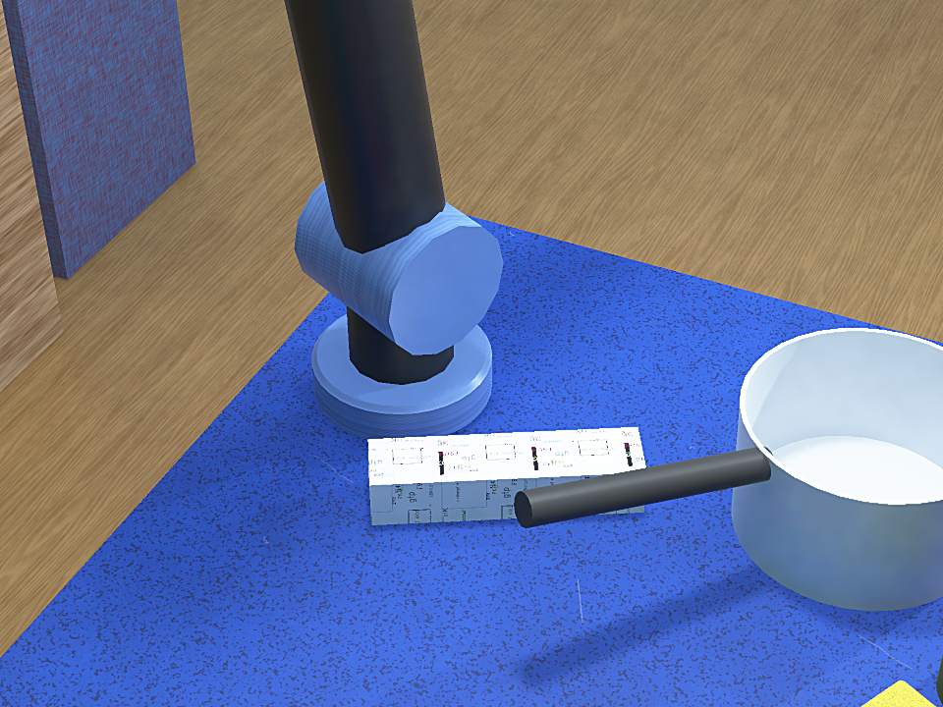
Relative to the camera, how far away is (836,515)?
1.08 metres

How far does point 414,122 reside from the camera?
112.0 centimetres

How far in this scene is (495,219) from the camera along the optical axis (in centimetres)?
265.0

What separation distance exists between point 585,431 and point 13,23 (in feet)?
4.43

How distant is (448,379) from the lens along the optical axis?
4.118ft

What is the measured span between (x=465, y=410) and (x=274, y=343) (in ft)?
3.94

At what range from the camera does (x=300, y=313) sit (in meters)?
2.48

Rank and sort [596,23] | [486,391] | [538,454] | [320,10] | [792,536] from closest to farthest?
1. [320,10]
2. [792,536]
3. [538,454]
4. [486,391]
5. [596,23]

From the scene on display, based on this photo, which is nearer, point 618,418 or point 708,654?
point 708,654

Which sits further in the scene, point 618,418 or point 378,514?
point 618,418

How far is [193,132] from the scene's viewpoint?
2.84 m

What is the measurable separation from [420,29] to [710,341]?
1.86m

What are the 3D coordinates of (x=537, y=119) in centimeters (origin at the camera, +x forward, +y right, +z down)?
(286.8, 10.6, -37.3)

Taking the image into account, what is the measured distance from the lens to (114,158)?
8.392 feet

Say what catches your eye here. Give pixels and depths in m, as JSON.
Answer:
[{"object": "pot", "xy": [831, 437], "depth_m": 1.252}]

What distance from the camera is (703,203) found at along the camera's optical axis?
268.0cm

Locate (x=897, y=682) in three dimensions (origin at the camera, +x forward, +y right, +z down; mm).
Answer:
(1051, 249, 192)

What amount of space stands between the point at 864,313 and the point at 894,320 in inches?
1.60
